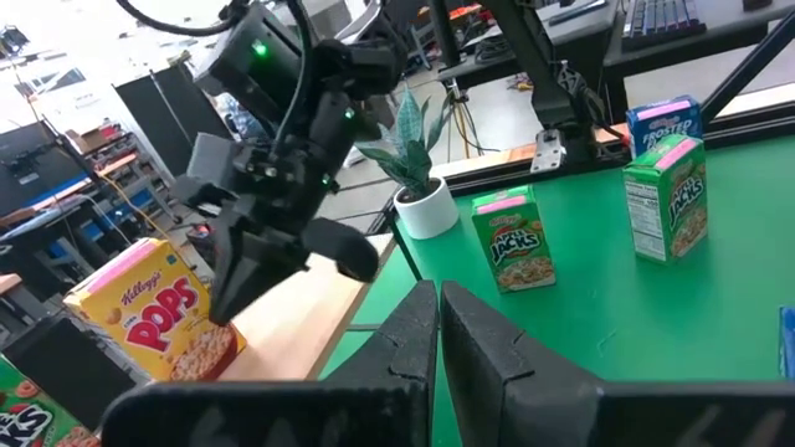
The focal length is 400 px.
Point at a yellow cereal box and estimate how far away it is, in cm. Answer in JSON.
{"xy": [162, 296], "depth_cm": 32.3}
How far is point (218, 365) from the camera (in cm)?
35.6
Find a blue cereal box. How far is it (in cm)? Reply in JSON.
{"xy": [668, 117], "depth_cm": 49.0}
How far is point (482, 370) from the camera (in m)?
0.067
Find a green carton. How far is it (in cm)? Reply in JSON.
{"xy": [37, 424], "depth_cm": 27.1}
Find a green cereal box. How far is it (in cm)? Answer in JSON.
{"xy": [506, 219], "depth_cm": 45.7}
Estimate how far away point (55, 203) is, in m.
2.893
